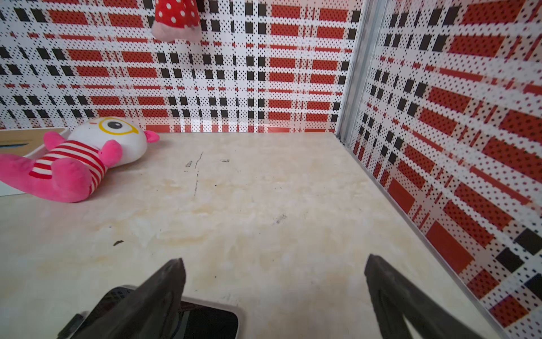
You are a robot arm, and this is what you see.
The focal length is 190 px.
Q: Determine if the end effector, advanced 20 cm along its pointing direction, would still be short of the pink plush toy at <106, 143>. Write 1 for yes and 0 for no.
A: 1
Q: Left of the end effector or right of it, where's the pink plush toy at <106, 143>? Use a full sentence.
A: To bring the tool in line with the pink plush toy at <106, 143>, nudge it left.
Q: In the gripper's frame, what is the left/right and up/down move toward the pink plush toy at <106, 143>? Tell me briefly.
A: Move 28.9 cm left and 2.3 cm down.
